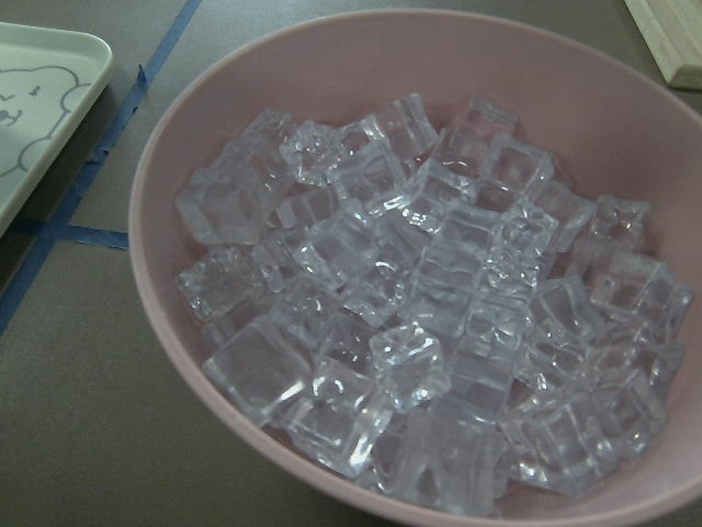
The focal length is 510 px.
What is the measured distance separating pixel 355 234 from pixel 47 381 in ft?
0.468

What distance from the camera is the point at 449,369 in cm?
16.5

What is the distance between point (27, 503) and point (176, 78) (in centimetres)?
25.4

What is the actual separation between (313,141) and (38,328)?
14.6 cm

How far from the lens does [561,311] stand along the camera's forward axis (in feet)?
0.602

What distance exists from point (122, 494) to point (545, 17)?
1.412 feet

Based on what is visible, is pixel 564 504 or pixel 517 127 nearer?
pixel 564 504

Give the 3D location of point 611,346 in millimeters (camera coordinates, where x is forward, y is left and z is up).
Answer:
(177, -90, -28)

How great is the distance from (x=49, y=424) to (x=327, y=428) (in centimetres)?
12.7

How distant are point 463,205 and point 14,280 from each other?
206 millimetres

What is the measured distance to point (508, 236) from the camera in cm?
19.8

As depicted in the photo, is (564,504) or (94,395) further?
(94,395)

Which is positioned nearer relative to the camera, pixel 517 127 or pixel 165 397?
pixel 165 397

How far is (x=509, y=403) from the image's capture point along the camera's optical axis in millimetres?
166

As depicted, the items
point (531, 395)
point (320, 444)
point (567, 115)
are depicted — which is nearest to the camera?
point (320, 444)

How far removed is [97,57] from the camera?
0.329 metres

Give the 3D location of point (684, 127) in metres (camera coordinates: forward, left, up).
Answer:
(0.191, -0.125, 0.052)

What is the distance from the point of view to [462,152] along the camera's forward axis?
0.732ft

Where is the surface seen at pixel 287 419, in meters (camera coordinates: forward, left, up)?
(0.143, 0.018, -0.043)

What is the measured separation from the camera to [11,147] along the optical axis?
28.3 centimetres

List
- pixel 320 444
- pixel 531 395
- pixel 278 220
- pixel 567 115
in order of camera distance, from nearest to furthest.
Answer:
1. pixel 320 444
2. pixel 531 395
3. pixel 278 220
4. pixel 567 115

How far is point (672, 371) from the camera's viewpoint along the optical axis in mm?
173

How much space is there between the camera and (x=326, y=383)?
0.152m
